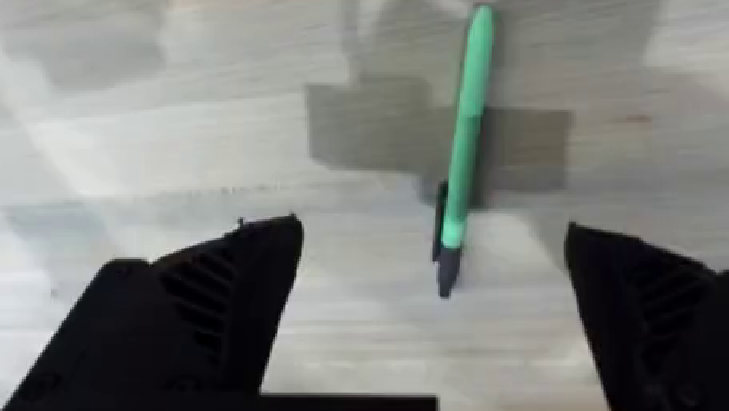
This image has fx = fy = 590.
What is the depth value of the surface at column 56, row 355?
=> Its depth is about 15.1cm.
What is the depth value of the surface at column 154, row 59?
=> Its depth is about 27.2cm.
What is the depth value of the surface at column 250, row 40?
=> Its depth is about 25.5cm.
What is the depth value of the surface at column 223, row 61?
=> Its depth is about 26.4cm.
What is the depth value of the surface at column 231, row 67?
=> Its depth is about 26.4cm.
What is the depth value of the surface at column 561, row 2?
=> Its depth is about 21.4cm.
